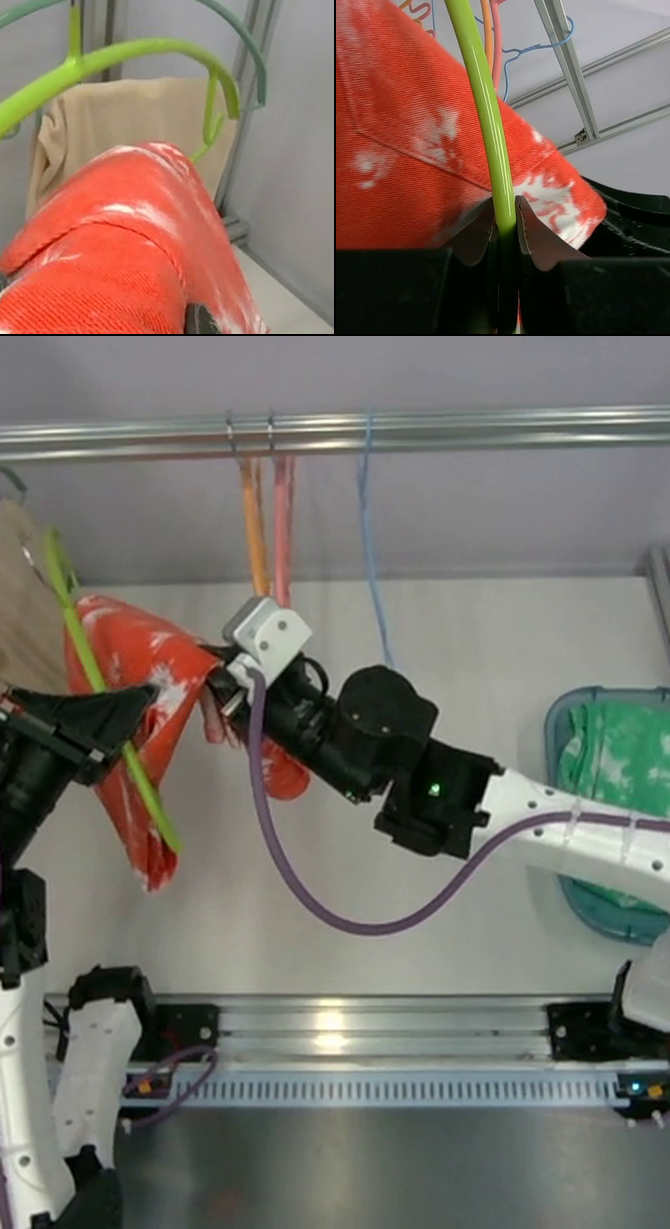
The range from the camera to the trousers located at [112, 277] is 0.118 m.
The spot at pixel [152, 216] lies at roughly 0.152 m from the camera.
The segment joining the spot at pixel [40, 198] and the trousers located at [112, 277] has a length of 0.378 m.
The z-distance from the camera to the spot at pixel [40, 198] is 0.483 m.
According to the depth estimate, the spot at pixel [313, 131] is 0.749 m from the camera.
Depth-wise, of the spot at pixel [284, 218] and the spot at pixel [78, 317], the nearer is the spot at pixel [78, 317].
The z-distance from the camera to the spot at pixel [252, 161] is 0.853 m.
